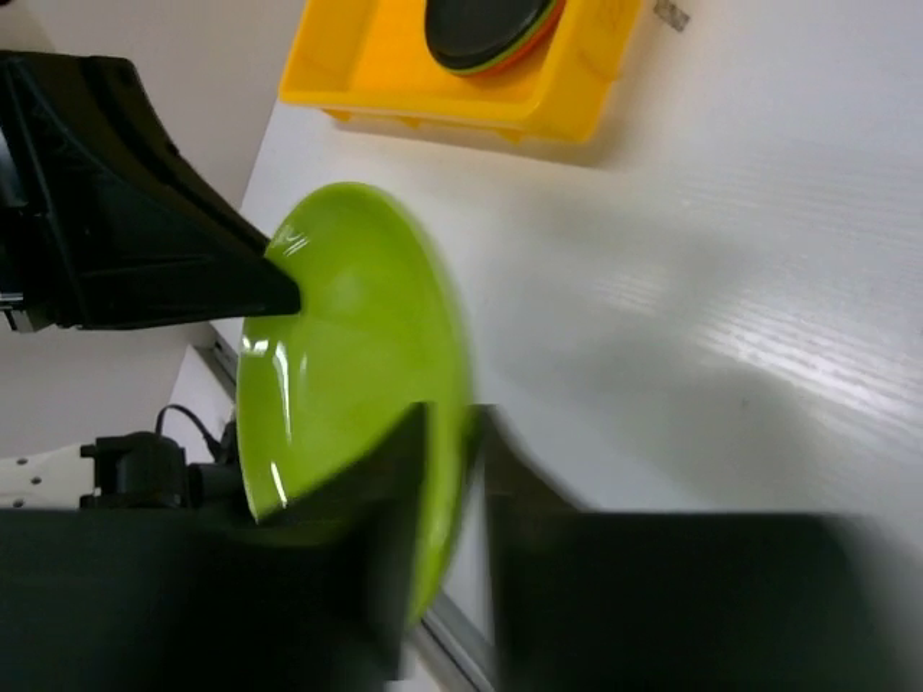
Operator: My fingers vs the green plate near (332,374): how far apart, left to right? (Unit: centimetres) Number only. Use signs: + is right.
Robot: -4.9
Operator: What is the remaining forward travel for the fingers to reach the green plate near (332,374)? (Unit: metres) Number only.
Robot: 0.050
